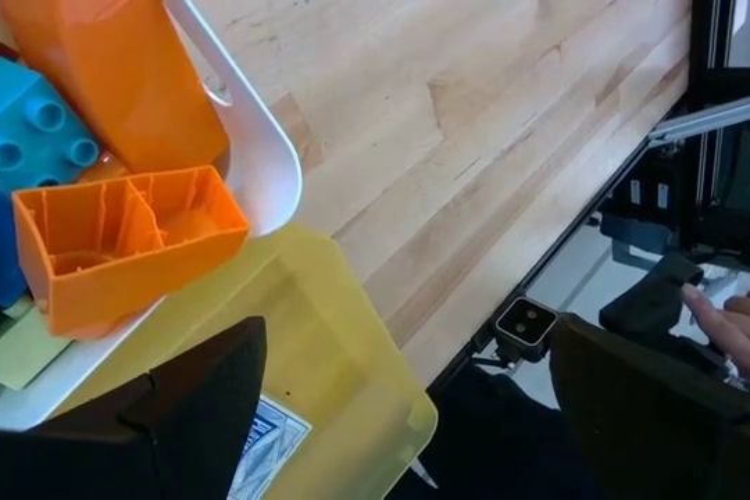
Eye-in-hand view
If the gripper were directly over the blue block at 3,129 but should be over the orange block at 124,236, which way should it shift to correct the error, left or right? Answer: Right
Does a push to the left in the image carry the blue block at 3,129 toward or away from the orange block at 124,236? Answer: Away from
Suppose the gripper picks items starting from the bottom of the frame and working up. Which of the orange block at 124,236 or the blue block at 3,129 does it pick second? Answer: The blue block
